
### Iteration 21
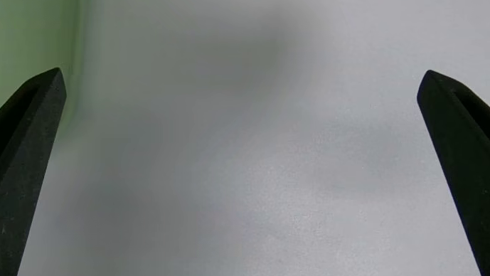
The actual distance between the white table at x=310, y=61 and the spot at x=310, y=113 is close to 2.6 centimeters.

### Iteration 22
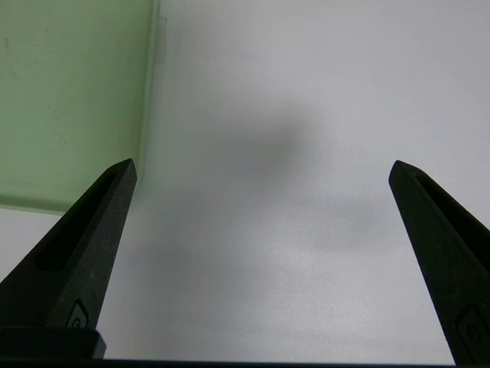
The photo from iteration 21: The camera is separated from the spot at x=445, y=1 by 23.1 centimeters.

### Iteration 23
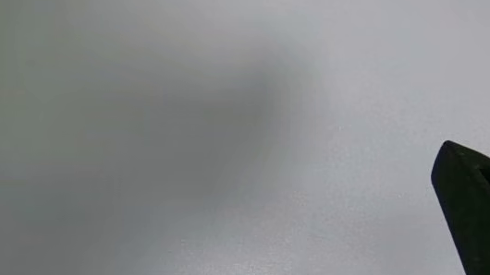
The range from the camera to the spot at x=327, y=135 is 22.0 centimeters.
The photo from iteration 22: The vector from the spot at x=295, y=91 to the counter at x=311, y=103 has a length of 1.4 centimeters.
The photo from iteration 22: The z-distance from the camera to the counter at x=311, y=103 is 23.0 centimeters.
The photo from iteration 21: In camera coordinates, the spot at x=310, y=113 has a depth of 23.4 centimeters.
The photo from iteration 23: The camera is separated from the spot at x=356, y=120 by 22.1 centimeters.
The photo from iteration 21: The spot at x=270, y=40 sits 22.9 centimeters from the camera.
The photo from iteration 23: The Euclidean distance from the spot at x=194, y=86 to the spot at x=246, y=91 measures 1.8 centimeters.
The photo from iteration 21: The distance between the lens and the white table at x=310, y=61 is 23.1 centimeters.
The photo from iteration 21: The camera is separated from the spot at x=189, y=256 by 23.9 centimeters.
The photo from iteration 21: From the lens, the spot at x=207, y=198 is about 23.6 centimeters away.
